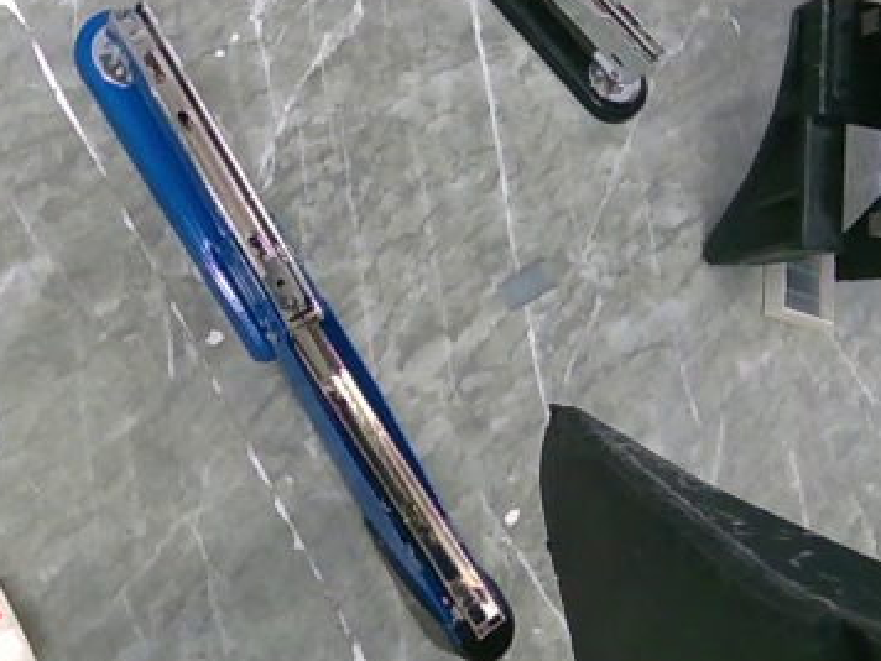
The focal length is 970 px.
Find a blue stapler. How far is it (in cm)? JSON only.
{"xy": [174, 142], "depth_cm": 36.8}
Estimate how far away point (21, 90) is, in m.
0.38
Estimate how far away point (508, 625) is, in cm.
35.7
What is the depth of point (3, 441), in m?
0.34
